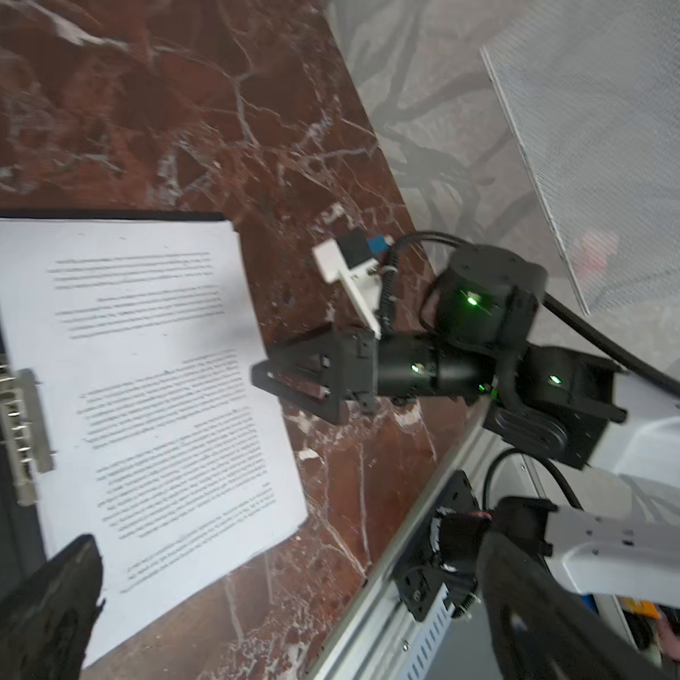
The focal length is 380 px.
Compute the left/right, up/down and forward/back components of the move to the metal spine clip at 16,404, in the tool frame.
left 0.191 metres, down 0.073 metres, forward 0.163 metres
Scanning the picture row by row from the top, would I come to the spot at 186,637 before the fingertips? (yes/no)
no
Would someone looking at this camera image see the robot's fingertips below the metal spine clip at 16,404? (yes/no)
yes
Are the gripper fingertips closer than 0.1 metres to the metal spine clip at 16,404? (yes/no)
no
